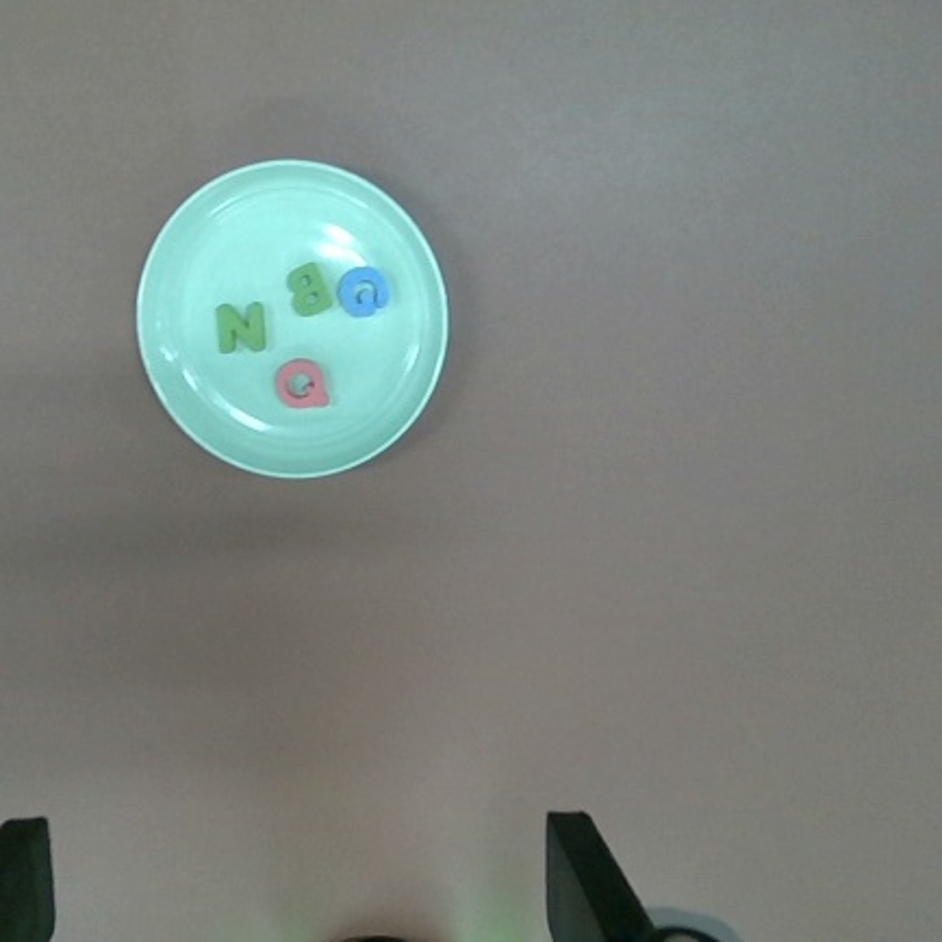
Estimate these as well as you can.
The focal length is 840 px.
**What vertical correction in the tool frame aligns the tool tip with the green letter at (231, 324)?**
Up 5.7 inches.

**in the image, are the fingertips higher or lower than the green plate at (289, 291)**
Lower.

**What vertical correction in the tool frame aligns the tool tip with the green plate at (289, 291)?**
Up 6.5 inches.

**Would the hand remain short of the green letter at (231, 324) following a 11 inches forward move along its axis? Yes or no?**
Yes.

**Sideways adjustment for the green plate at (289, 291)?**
Left 1.1 inches.

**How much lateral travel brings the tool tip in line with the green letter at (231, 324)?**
Left 2.6 inches.

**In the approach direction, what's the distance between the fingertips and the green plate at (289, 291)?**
16.0 inches.

